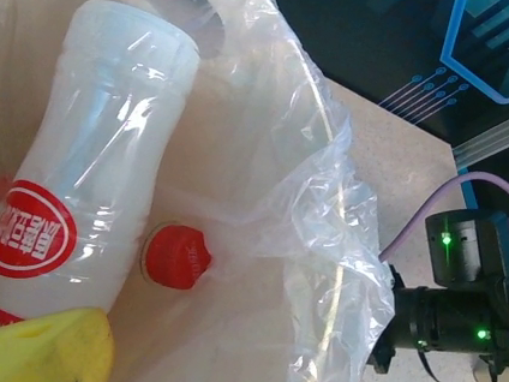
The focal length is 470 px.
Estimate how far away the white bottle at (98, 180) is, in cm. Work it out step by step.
Physical size ≈ 5.1 cm
Opposite edges: (27, 156), (151, 198)
Size in the image = √((151 - 27)² + (198 - 156)²) = 131 px
Depth = focal length × physical size / size in the image = 470 × 5.1 / 131 = 18.3 cm
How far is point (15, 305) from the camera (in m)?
0.172
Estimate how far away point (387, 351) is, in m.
0.444
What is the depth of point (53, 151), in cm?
17.9
